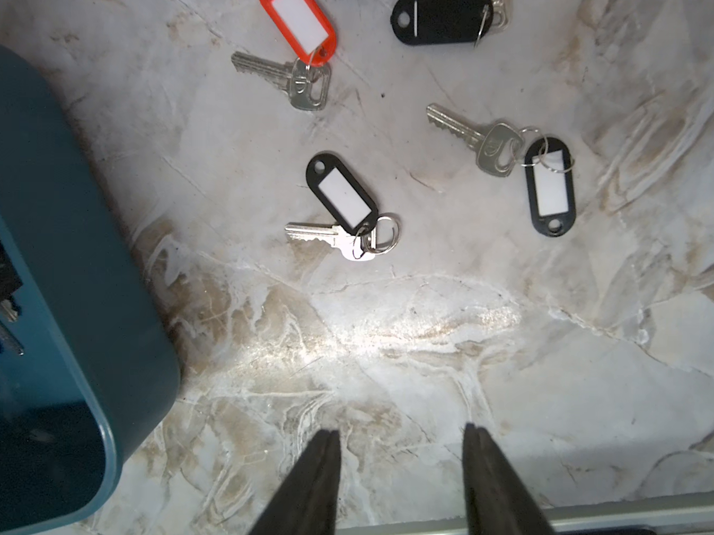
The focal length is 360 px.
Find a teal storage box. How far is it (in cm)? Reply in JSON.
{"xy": [23, 436], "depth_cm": 24.0}
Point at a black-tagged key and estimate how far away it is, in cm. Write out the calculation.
Location: (436, 17)
Endpoints: (390, 18), (493, 13)
Apparent span = sqrt((493 - 390)^2 + (18 - 13)^2) = 103 px
Real span: about 4.9 cm
Distance = focal length * real span / apparent span = 360 * 4.9 / 103 = 17.1 cm
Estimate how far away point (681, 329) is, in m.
0.20
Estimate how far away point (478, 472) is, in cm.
7.8
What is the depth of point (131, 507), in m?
0.26
